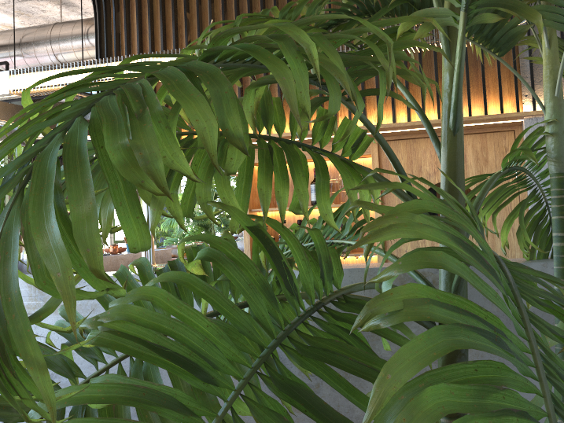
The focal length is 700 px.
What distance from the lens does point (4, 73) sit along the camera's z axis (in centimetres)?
438

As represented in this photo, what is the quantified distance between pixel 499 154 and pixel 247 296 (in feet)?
12.8

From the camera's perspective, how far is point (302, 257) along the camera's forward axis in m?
1.62

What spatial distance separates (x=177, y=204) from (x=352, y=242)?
90 centimetres

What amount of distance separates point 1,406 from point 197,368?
31.4 inches

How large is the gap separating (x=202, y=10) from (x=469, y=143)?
7.27ft

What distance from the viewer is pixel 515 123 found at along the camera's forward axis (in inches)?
188

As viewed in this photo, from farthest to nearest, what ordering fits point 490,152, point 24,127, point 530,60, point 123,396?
point 490,152 > point 530,60 > point 123,396 > point 24,127

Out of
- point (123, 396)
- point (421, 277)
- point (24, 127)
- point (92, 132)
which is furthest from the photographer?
point (421, 277)

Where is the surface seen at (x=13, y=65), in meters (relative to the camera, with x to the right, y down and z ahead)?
(-3.38, -1.84, 8.81)

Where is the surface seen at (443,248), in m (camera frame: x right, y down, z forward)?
(0.28, 0.06, 1.20)

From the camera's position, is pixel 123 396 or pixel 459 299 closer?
pixel 459 299

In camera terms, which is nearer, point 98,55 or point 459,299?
point 459,299

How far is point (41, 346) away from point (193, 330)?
2.34 feet

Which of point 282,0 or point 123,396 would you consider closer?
point 123,396

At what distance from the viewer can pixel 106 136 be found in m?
0.89

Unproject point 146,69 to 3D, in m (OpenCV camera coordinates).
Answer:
(-0.23, -0.24, 1.20)

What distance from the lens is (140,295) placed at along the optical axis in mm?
1386

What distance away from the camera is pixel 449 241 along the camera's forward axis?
1.04m

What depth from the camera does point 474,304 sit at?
102 centimetres

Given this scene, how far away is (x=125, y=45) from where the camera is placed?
17.5ft

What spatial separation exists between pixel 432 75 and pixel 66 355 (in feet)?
11.0

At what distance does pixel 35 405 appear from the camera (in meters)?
0.94
